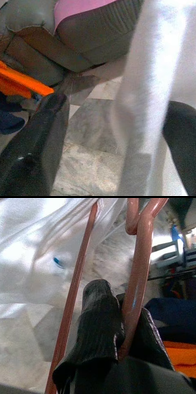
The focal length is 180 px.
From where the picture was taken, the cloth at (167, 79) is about 73 millimeters away.
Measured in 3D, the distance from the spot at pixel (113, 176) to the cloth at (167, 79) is 835 millimeters.
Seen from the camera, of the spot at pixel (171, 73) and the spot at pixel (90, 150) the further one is the spot at pixel (90, 150).
